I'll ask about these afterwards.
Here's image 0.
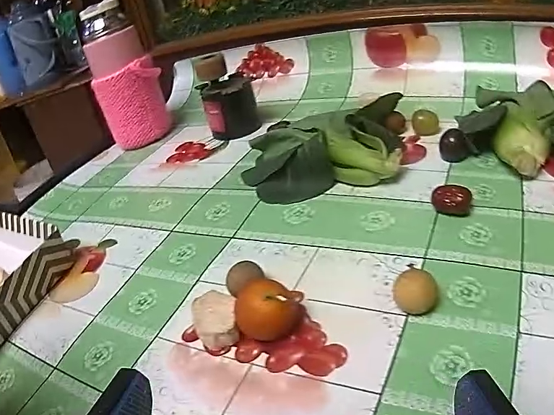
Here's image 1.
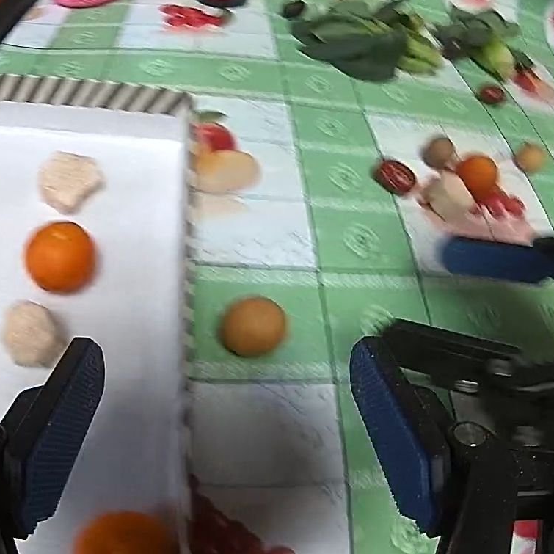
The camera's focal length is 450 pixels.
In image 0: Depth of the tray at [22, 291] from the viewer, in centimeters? Somewhere near 28.4 centimeters.
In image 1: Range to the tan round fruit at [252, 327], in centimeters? The camera is 18.0 centimeters from the tan round fruit at [252, 327].
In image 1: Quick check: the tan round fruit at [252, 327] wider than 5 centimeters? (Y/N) N
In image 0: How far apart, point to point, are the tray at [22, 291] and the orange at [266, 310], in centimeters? Straight line: 20.3 centimeters.
